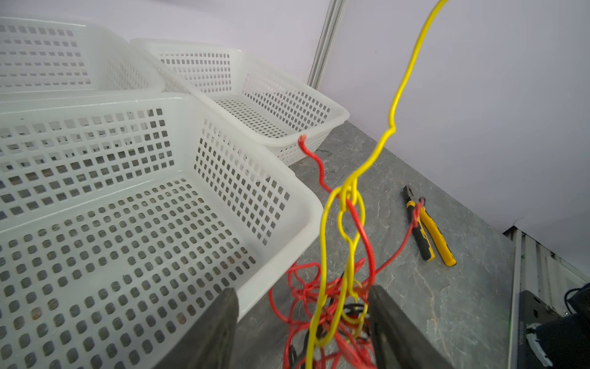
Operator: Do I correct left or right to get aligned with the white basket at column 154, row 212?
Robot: left
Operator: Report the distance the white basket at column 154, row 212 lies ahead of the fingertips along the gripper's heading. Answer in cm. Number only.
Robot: 15.8
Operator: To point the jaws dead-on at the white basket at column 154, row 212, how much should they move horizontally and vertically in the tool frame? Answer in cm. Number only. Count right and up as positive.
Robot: -17.9, -6.1
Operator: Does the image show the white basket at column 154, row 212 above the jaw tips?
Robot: yes
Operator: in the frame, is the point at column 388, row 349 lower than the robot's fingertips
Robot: yes
